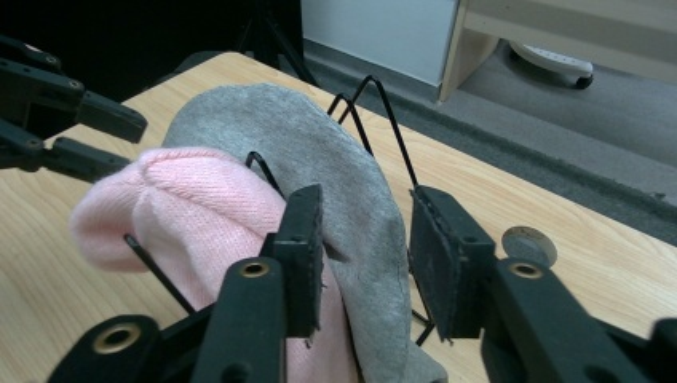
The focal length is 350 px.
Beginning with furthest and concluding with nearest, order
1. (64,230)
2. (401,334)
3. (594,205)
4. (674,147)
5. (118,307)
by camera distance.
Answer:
(674,147) → (594,205) → (64,230) → (118,307) → (401,334)

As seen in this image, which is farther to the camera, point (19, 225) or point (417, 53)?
point (417, 53)

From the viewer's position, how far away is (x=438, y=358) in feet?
0.875

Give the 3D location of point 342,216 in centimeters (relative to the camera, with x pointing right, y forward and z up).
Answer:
(0.2, 15.8, -1.1)

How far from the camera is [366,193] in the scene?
0.146 metres

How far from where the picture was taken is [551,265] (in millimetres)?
319

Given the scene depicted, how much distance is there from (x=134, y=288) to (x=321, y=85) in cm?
140.1

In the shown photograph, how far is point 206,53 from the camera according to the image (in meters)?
1.589

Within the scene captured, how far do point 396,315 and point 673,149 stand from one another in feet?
5.298

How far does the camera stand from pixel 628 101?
1.434 m

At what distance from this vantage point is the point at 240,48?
1.420m

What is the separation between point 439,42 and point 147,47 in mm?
1139

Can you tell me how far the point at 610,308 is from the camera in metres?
0.289

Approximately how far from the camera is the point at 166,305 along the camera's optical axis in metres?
0.300

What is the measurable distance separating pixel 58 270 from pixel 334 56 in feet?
5.014

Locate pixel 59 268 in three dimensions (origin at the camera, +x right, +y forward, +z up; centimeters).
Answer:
(-26.4, 32.7, -7.4)

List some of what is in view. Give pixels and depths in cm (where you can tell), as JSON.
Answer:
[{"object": "pink hat", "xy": [192, 198], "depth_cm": 13.4}, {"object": "small round grey disc", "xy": [527, 244], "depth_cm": 33.6}, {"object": "grey hat", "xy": [264, 118]}]
